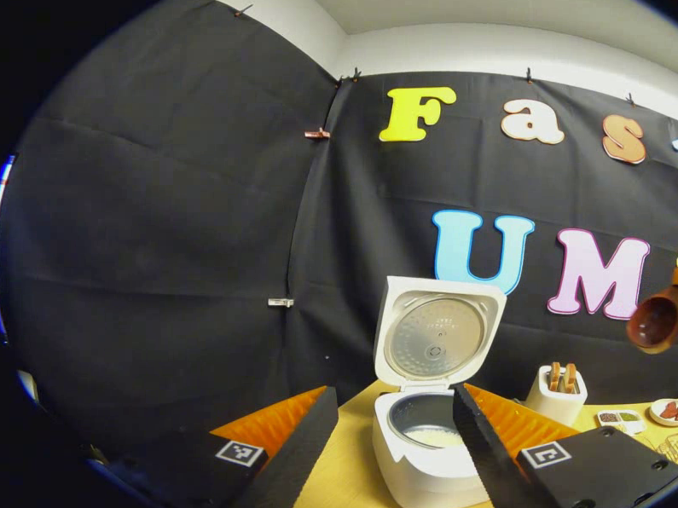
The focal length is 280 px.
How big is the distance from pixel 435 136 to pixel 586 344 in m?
0.990

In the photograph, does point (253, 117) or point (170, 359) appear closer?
point (170, 359)

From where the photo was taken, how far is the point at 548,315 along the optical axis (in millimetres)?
640

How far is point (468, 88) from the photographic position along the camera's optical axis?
2.740ft

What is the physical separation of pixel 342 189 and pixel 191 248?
589mm

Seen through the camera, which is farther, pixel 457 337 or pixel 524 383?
pixel 524 383

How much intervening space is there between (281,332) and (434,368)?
68.8 cm

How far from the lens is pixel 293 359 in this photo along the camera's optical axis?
1015 mm

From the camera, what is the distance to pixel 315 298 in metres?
1.022

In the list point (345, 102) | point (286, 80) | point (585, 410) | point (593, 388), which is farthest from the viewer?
point (345, 102)

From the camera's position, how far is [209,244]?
2.496 ft

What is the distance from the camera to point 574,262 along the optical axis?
0.611 metres

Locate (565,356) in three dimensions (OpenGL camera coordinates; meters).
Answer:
(0.699, -0.375, -0.582)

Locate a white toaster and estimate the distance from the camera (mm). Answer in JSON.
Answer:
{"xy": [556, 394], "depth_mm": 360}

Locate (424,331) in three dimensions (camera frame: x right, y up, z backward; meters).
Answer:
(0.148, -0.157, -0.450)

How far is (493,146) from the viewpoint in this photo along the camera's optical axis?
2.551ft

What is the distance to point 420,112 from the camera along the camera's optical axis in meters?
0.925

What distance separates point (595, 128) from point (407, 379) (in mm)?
1148
